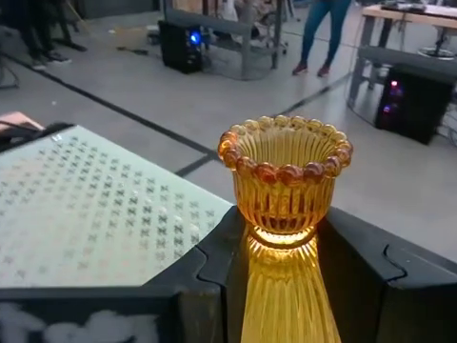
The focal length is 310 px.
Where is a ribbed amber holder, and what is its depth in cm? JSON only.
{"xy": [284, 152], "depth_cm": 10.4}
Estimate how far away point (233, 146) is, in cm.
9.4
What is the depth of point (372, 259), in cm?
6.8
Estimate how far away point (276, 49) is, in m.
3.40
